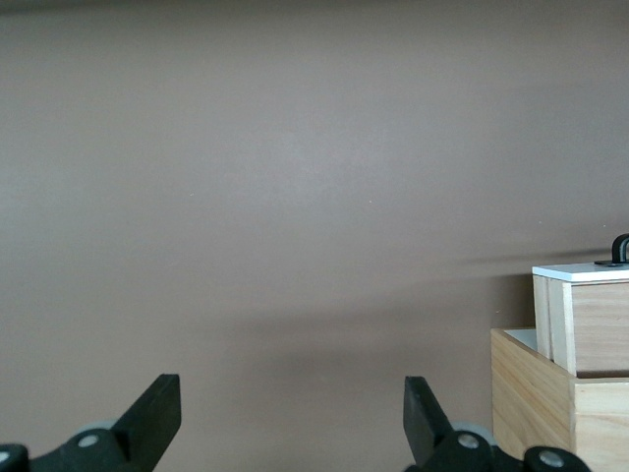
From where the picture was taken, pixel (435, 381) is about 59.0 centimetres away.
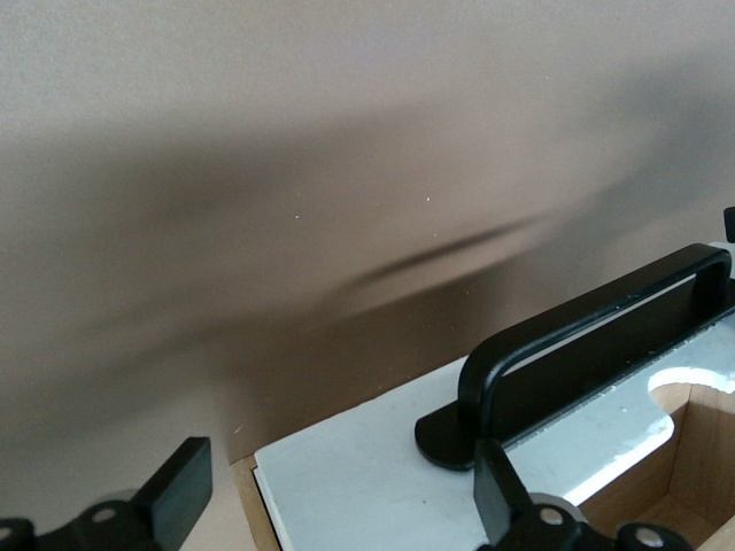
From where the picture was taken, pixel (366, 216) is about 29.8 centimetres away.
